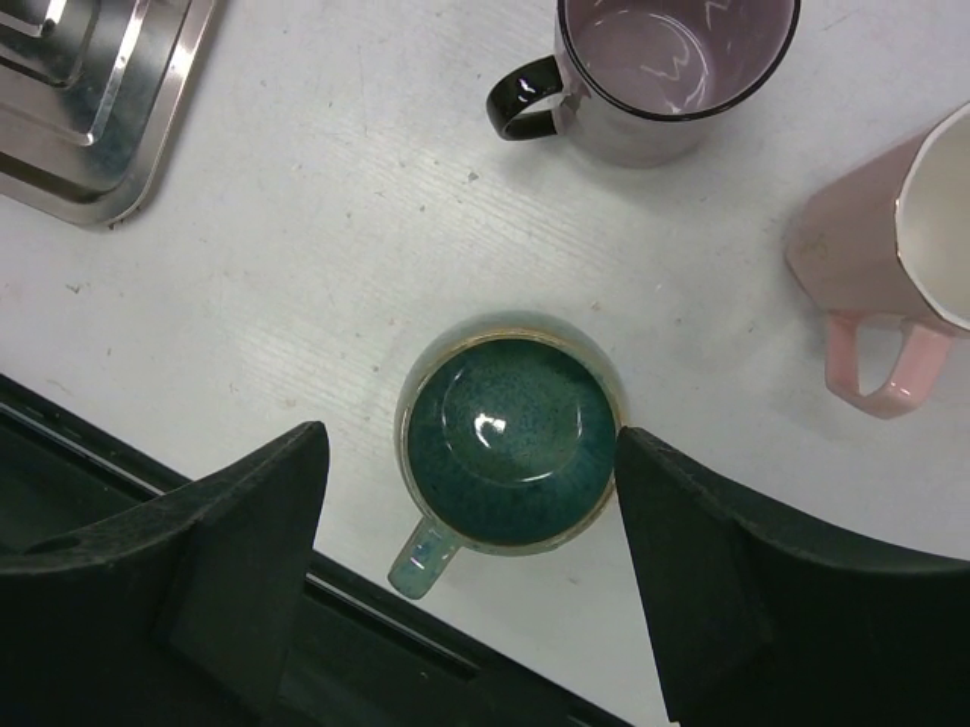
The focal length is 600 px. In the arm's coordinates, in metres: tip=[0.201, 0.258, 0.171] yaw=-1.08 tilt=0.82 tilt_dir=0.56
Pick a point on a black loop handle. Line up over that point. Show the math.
Black loop handle: at (531, 84)
Where the gripper would land: (496, 381)
Gap right in the image: about 0.015 m
Gap up in the image: about 0.124 m
Image right, in the arm's axes = (cos(yaw), sin(yaw)) = (cos(-1.08), sin(-1.08)) = (0.471, -0.882)
Image up, in the arm's axes = (-sin(yaw), cos(yaw)) = (0.882, 0.471)
Move = gap right * image right + gap up * image up = 0.015 * (0.471, -0.882) + 0.124 * (0.882, 0.471) = (0.116, 0.045) m
Goal = tip + move = (0.201, 0.258) + (0.116, 0.045) = (0.317, 0.303) m
Distance to move = sqrt(0.116^2 + 0.045^2) = 0.124 m
Lined up before the move (within 0.02 m)? 0.124 >= 0.02, so no
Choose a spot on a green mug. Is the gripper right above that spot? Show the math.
Green mug: at (510, 409)
Where the gripper would land: (496, 381)
Gap right in the image: about 0.007 m
Gap up in the image: about -0.015 m
Image right, in the arm's axes = (cos(yaw), sin(yaw)) = (cos(-1.08), sin(-1.08)) = (0.471, -0.882)
Image up, in the arm's axes = (-sin(yaw), cos(yaw)) = (0.882, 0.471)
Move = gap right * image right + gap up * image up = 0.007 * (0.471, -0.882) + (-0.015) * (0.882, 0.471) = (-0.010, -0.013) m
Goal = tip + move = (0.201, 0.258) + (-0.010, -0.013) = (0.191, 0.245) m
Distance to move = sqrt((-0.010)^2 + (-0.013)^2) = 0.016 m
Lined up (within 0.02 m)? 0.016 < 0.02, so yes
